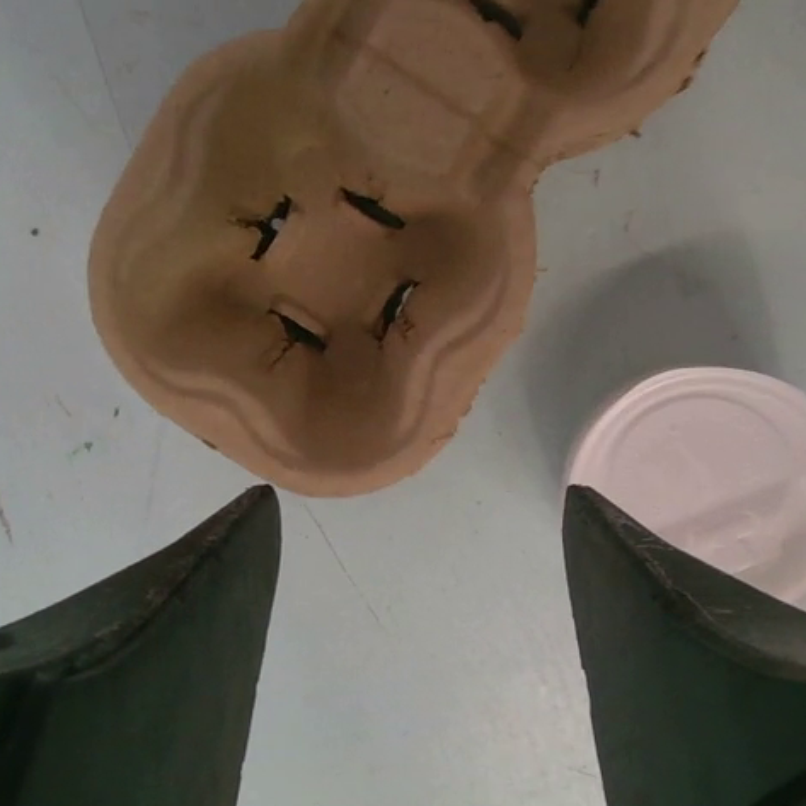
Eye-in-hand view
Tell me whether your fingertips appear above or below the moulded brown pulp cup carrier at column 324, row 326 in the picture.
Below.
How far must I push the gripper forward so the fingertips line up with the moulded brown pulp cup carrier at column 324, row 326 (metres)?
0.081 m.
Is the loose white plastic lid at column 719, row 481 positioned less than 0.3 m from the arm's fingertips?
Yes.
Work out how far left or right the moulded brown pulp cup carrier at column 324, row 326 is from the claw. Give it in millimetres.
Left 30 mm.
